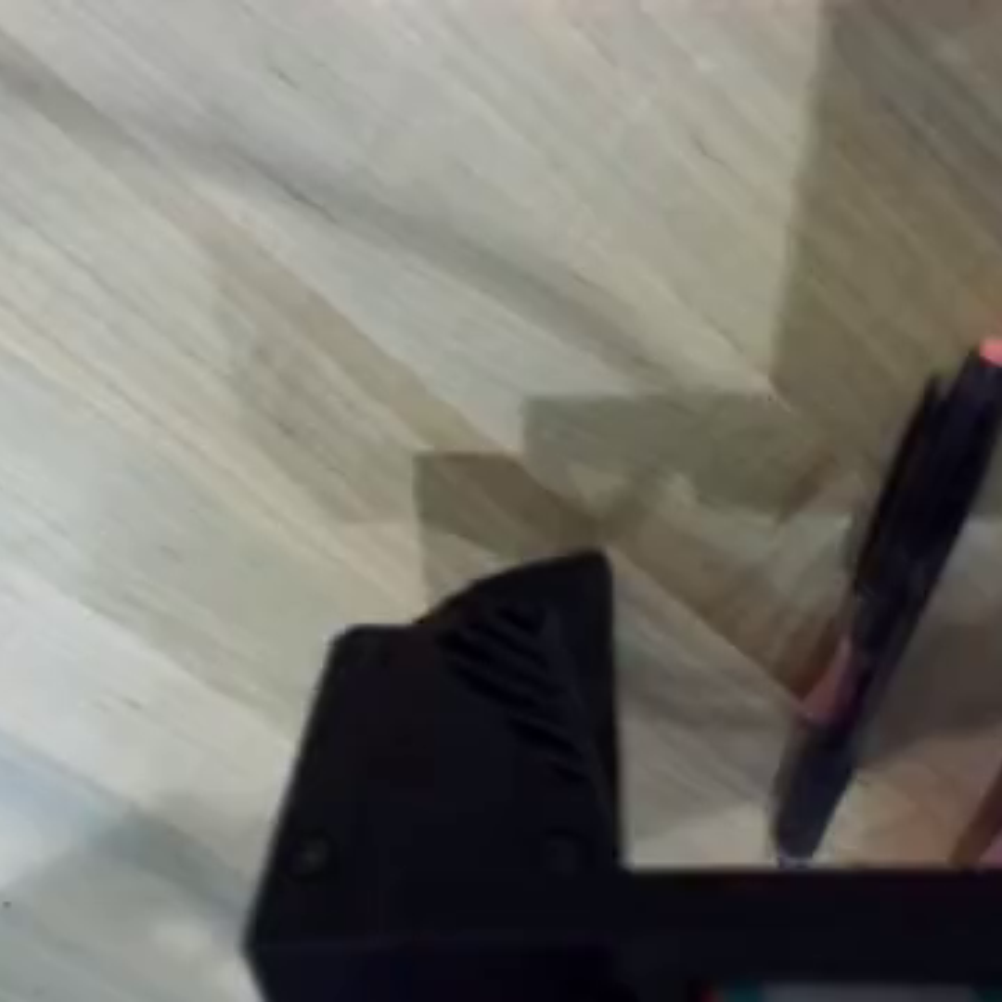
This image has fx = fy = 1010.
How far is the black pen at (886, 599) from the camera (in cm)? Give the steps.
True size ≈ 1.5 cm
Endpoints: (849, 584), (921, 614)
Size in the image = √((921 − 849)² + (614 − 584)²) = 78 px
Depth = focal length × true size / size in the image = 1010 × 1.5 / 78 = 19.4 cm
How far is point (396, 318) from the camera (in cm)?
18.3
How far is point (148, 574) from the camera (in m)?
0.212
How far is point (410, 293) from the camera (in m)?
0.181
